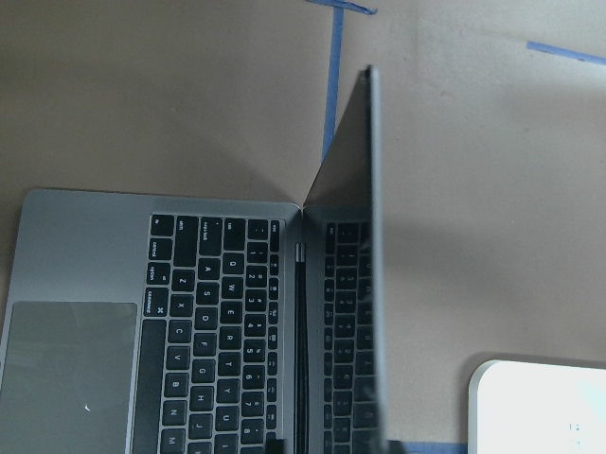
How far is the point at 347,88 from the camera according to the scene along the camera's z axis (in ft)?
1.357

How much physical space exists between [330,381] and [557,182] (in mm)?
293

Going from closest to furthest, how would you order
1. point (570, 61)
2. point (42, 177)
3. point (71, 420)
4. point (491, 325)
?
point (71, 420) < point (42, 177) < point (491, 325) < point (570, 61)

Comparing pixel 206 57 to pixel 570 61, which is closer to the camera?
pixel 206 57

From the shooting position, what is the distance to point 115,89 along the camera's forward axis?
0.374 metres

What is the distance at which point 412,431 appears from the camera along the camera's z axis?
1.150 feet

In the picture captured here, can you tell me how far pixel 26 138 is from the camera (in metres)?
0.350

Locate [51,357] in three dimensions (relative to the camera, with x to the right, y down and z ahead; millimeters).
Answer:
(-181, 92, 315)

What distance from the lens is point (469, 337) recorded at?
1.238 ft

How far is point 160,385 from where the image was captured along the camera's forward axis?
1.063 feet

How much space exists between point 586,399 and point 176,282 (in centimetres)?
36.3

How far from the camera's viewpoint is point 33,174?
0.345 meters

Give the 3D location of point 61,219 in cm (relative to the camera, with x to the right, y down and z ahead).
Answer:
(-18.6, -0.7, 33.8)

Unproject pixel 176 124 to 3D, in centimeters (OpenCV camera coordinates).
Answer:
(-10.8, -9.0, 37.6)

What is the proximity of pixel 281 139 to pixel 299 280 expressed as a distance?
4.97 inches

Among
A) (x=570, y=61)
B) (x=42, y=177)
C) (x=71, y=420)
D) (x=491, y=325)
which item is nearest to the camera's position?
(x=71, y=420)

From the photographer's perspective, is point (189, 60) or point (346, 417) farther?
point (189, 60)

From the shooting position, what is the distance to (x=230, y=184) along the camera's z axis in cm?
37.2

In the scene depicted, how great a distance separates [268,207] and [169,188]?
82mm

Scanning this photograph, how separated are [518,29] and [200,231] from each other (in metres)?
0.394

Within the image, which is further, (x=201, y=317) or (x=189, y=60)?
(x=189, y=60)

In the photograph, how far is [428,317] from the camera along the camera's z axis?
0.375 meters

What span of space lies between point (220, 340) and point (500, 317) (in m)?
0.242
